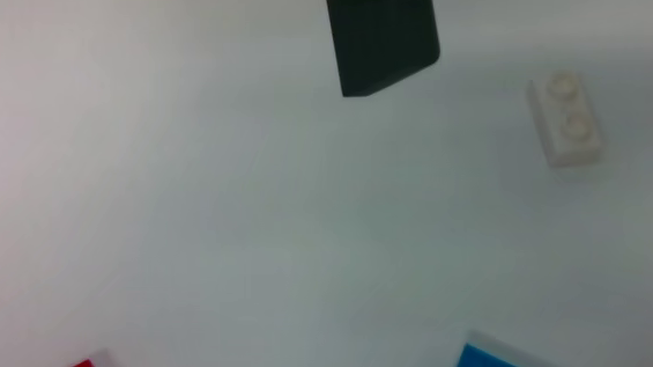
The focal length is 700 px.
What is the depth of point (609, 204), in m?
0.229
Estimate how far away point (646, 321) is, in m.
0.212
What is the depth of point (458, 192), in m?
0.230
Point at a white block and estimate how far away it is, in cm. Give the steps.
Position in the image: (570, 133)
Endpoints: (537, 129), (592, 111)
Size in pixels = sqrt((592 - 537)^2 + (129 - 111)^2) = 58 px
Actual size ≈ 1.9 cm
Distance from the camera = focal length * actual size / size in pixels = 700 * 1.9 / 58 = 22.9 cm
